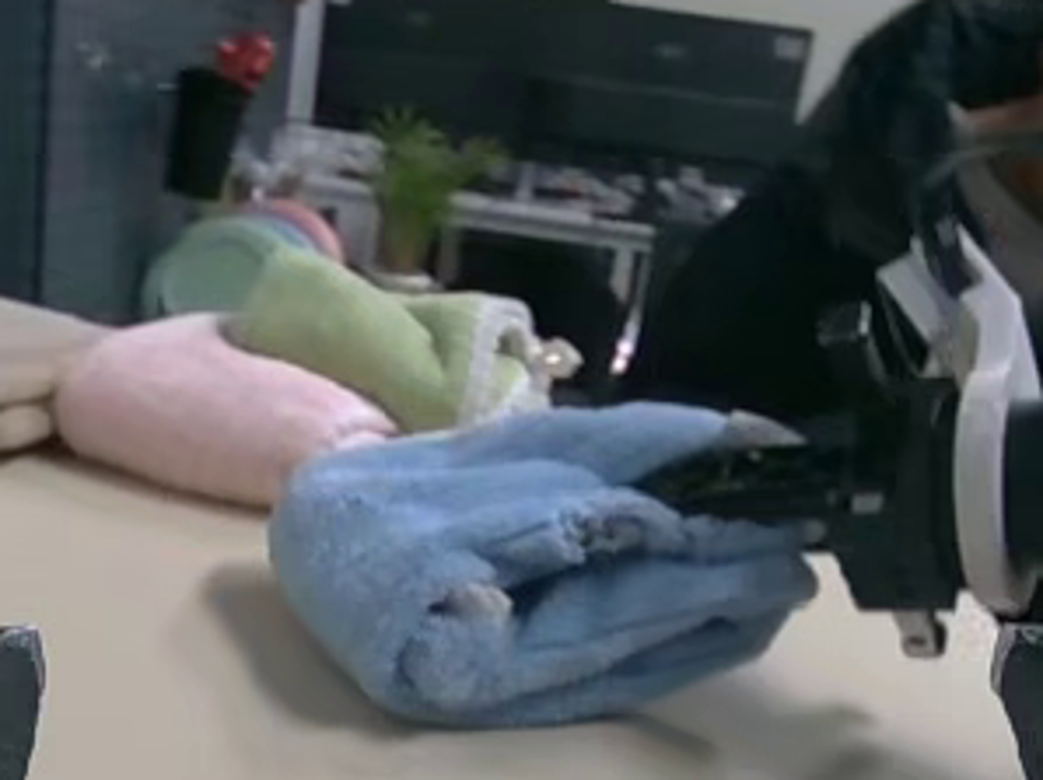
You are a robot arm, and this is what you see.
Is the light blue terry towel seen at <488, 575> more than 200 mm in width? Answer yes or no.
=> no
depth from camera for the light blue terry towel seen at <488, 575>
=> About 0.378 m from the camera.
